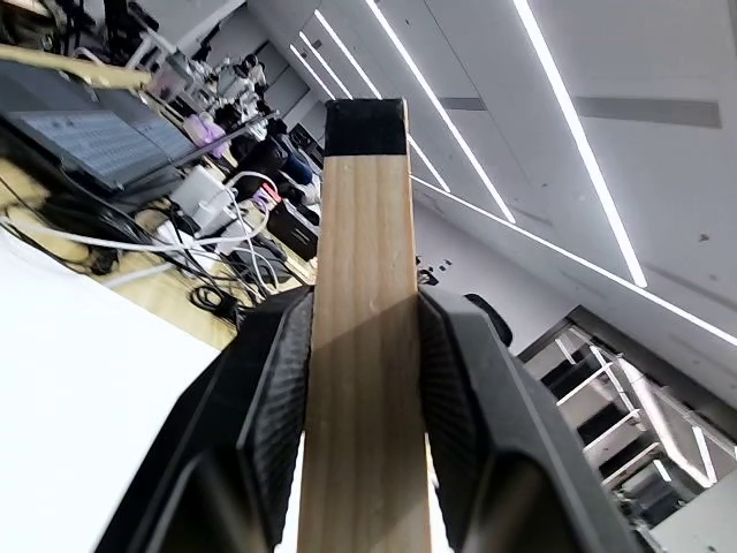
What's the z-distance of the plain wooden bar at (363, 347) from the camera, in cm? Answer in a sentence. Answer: The plain wooden bar at (363, 347) is at a depth of 8.6cm.
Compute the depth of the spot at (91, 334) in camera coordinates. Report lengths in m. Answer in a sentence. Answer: Relative to the camera, the spot at (91, 334) sits at a depth of 0.323m.
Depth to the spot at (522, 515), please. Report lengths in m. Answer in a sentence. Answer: The distance from the camera to the spot at (522, 515) is 0.049m.
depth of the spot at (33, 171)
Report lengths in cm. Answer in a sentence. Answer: The range from the camera to the spot at (33, 171) is 43.0cm.
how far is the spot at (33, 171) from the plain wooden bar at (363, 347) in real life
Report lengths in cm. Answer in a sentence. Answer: Measured in 3D, the distance from the plain wooden bar at (363, 347) to the spot at (33, 171) is 56.1cm.
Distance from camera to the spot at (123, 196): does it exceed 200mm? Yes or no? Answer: yes
